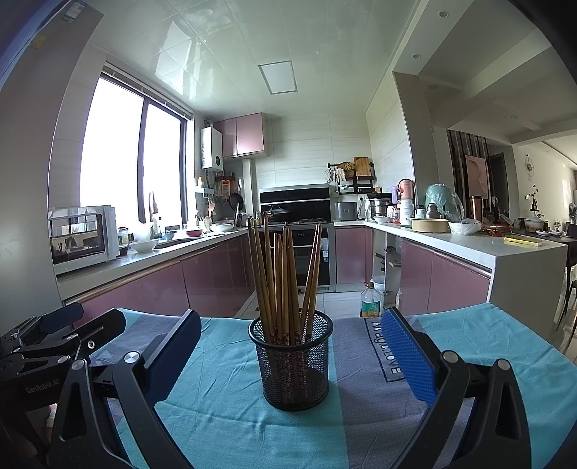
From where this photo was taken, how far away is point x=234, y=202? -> 2.77 m
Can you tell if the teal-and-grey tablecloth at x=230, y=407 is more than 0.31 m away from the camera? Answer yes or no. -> No
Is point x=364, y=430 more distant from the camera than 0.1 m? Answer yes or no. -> Yes
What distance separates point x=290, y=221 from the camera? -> 2.64 m
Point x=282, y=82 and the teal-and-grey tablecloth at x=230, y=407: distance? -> 2.41 m
